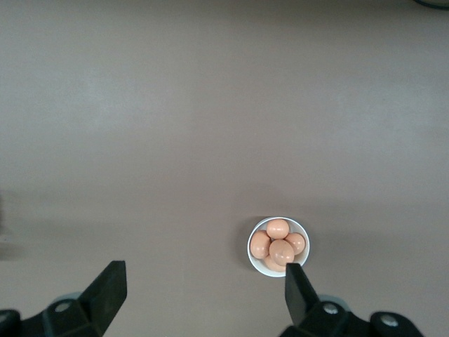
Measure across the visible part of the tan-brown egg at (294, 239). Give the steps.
Real span ≈ 3.8 cm
Endpoints: (290, 233), (302, 250)
Span in pixels = √((302 − 290)² + (250 − 233)²) = 21 px
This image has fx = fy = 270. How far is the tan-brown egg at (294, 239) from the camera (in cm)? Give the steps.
Distance = focal length × real span ÷ span in pixels = 270 × 3.8 ÷ 21 = 48.9 cm
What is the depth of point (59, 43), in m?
0.509
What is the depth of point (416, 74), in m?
0.529
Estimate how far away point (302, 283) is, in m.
0.123
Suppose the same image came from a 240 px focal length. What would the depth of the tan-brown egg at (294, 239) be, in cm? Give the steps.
Distance = focal length × real span ÷ span in pixels = 240 × 3.8 ÷ 21 = 43.4 cm
